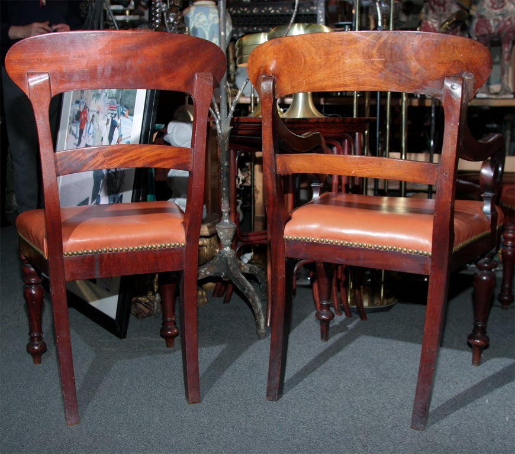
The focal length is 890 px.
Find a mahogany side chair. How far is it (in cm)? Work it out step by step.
Position in the image: (365, 214)
Edge pixels: (362, 31), (415, 427)
Span in pixels = sqrt((415 - 362)**2 + (427 - 31)**2) = 400 px
Real span ~ 91.2 cm
Depth = focal length * real span / span in pixels = 890 * 91.2 / 400 = 202.9 cm
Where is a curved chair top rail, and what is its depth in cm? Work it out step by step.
Position in the image: (369, 62)
Edge pixels: (248, 62), (490, 61)
Span in pixels = sqrt((490 - 248)**2 + (62 - 61)**2) = 242 px
Real span ~ 52.2 cm
Depth = focal length * real span / span in pixels = 890 * 52.2 / 242 = 192.0 cm
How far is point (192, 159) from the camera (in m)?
2.099
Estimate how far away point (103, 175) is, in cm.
276.7
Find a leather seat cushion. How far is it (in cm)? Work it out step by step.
Position in the image: (382, 221)
Edge pixels: (289, 221), (501, 223)
Span in pixels = sqrt((501 - 289)**2 + (223 - 221)**2) = 212 px
Real span ~ 49.7 cm
Depth = focal length * real span / span in pixels = 890 * 49.7 / 212 = 208.6 cm
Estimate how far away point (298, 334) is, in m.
2.676
